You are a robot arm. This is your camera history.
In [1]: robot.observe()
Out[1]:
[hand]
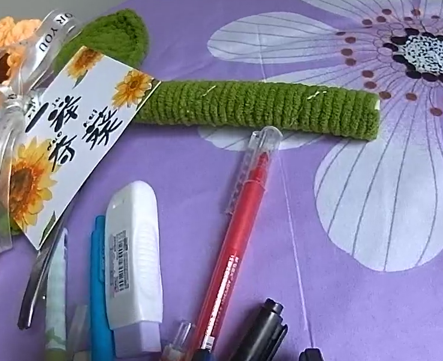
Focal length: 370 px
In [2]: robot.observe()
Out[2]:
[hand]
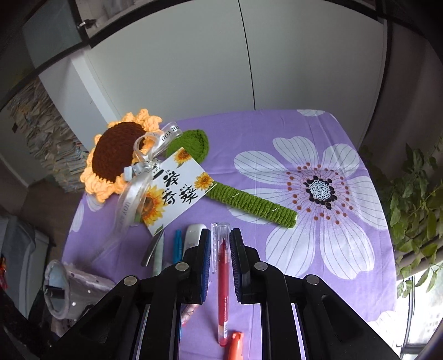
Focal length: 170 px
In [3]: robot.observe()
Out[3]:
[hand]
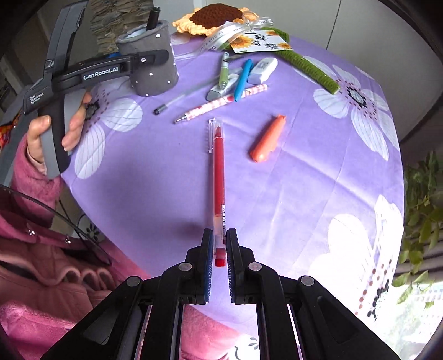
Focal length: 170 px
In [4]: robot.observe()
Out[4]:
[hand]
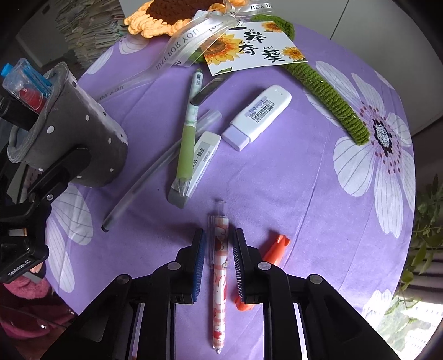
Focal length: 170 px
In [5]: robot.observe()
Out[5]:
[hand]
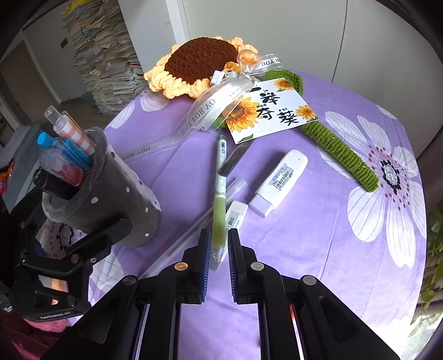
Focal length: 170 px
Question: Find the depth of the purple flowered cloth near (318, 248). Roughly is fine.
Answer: About 13 centimetres.

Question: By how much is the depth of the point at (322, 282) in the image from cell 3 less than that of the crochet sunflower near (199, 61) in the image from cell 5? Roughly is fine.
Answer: 9 centimetres.

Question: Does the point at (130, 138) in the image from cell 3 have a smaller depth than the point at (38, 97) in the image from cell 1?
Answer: Yes.

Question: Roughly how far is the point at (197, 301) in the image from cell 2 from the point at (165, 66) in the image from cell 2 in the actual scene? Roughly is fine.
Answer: About 59 centimetres.

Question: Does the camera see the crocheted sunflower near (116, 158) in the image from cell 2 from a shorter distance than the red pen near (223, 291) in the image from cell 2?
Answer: No.

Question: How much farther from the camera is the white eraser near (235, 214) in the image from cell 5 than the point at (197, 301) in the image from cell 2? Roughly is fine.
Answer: 8 centimetres.

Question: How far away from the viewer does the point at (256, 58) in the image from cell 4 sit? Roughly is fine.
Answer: About 14 centimetres.

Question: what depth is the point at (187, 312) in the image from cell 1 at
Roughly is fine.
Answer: About 15 centimetres.

